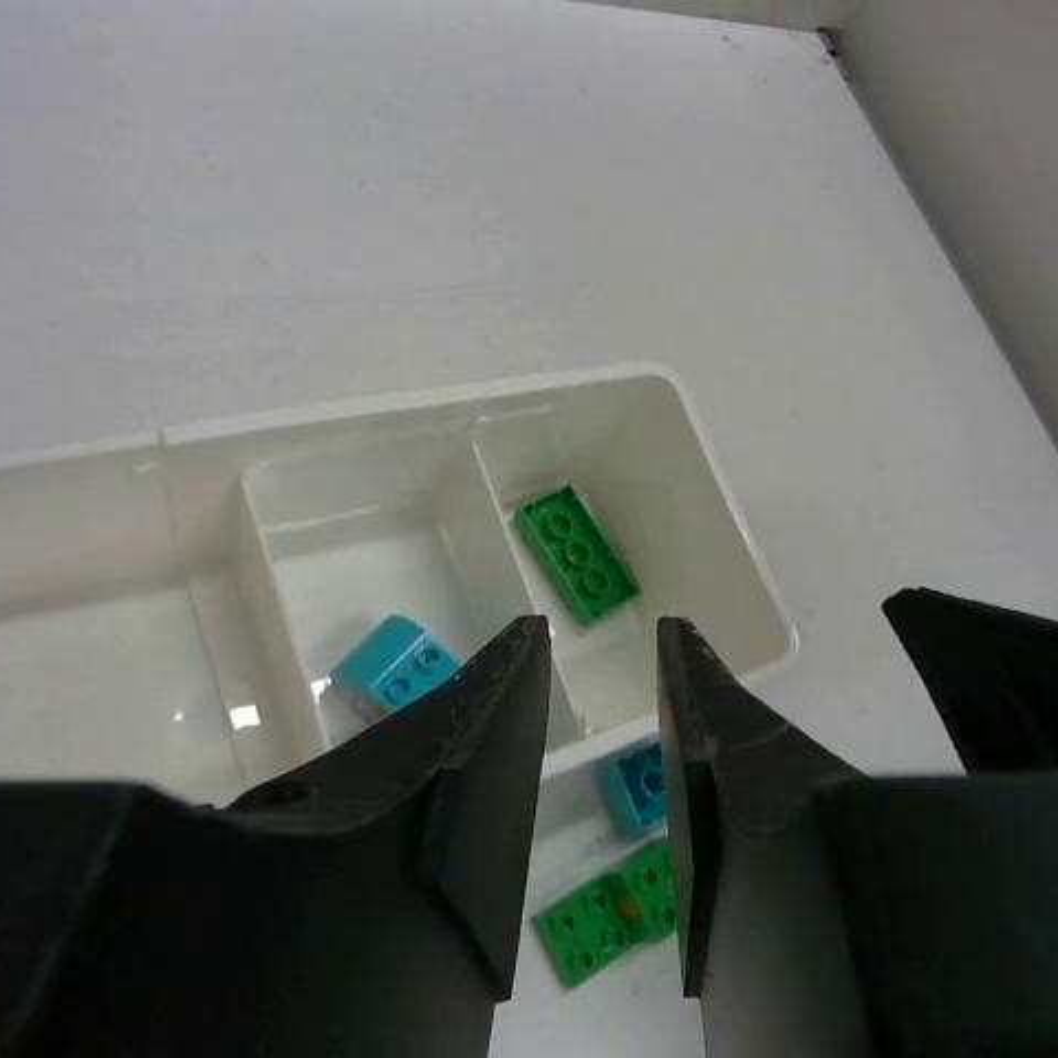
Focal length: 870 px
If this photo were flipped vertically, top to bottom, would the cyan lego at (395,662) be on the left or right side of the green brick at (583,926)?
left
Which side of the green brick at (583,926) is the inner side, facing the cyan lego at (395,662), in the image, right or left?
left
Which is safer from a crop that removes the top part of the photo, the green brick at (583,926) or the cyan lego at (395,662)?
the green brick
